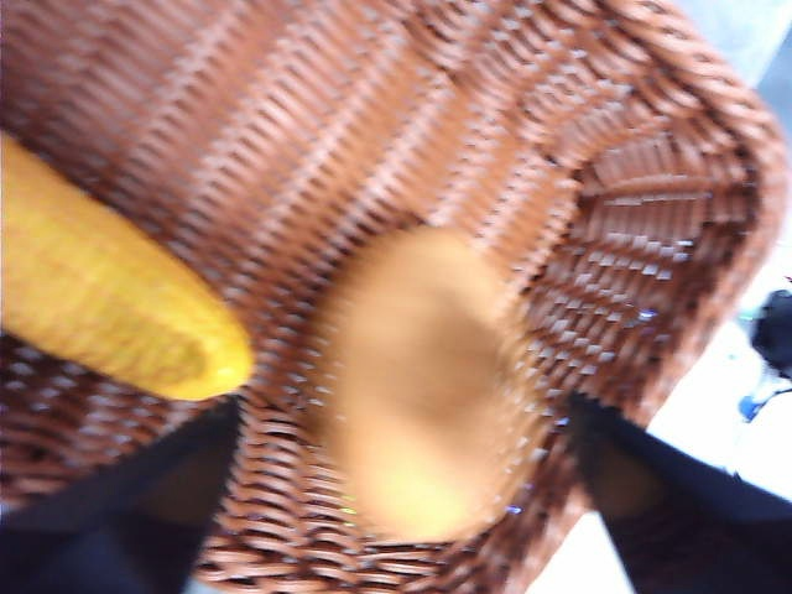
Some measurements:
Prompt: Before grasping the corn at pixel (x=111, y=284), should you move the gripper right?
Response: no

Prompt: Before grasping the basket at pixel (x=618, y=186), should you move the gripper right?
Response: yes

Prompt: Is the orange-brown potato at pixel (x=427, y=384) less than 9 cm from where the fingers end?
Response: yes

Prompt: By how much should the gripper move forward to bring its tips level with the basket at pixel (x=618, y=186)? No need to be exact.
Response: Roughly 5 in ahead of the tips.

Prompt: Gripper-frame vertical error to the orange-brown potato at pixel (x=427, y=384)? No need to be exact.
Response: You'd move 1 in down.

